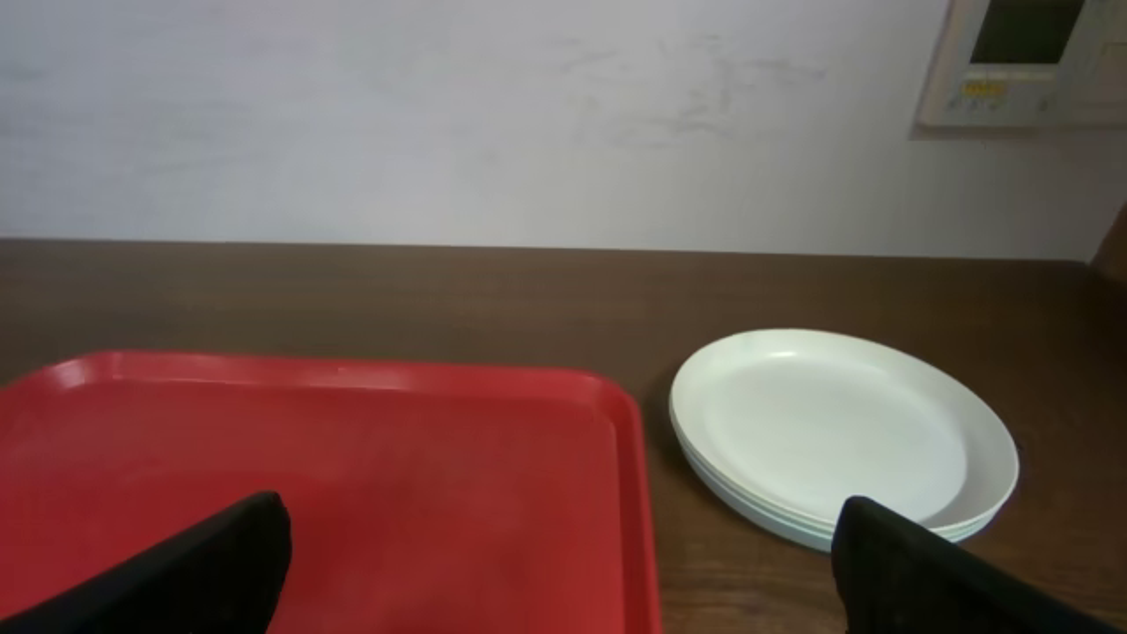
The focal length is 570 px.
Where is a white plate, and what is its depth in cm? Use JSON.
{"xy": [819, 416], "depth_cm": 37.5}
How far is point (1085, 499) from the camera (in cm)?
32.2
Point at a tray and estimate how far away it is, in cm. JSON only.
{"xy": [455, 472], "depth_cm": 33.1}
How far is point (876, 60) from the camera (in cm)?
53.1
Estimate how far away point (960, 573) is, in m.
0.07
